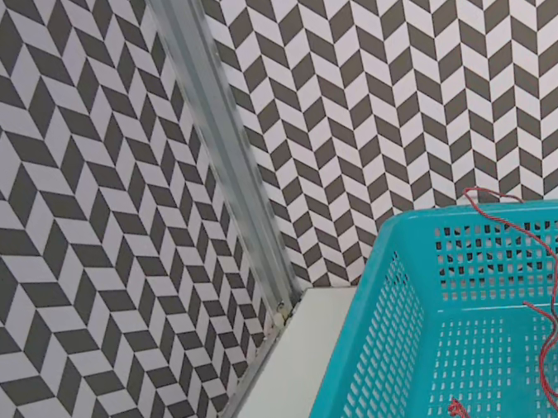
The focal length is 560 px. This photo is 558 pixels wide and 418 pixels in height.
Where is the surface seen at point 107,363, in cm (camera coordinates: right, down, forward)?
(-13.0, 12.4, 53.7)

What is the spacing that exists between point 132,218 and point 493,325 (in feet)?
1.150

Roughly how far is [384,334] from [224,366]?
24.3 cm

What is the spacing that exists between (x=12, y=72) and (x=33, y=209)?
0.277 feet

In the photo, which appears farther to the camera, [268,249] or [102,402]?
[268,249]

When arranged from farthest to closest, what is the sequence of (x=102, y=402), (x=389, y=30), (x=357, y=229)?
(x=357, y=229)
(x=389, y=30)
(x=102, y=402)

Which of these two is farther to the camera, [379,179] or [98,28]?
[379,179]

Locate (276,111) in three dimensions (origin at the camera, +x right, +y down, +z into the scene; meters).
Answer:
(0.006, -0.097, 0.690)

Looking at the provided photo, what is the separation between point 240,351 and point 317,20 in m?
0.355

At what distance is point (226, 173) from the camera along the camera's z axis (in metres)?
0.696

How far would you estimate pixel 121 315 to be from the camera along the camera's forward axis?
55.4 centimetres

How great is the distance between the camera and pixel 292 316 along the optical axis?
718 millimetres

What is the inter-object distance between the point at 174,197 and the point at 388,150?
22.2 centimetres

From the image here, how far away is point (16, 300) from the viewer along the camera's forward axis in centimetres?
47.6

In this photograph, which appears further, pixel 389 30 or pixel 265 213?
pixel 265 213

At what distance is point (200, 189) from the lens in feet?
2.177

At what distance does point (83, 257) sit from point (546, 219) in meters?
0.405

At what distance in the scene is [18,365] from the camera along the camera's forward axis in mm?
473

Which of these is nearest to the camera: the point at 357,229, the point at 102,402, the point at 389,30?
the point at 102,402

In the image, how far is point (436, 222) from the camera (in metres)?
0.577

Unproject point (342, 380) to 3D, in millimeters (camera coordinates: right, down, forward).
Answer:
(42, 115, 403)

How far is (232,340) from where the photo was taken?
0.695m

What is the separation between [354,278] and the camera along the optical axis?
0.741 metres
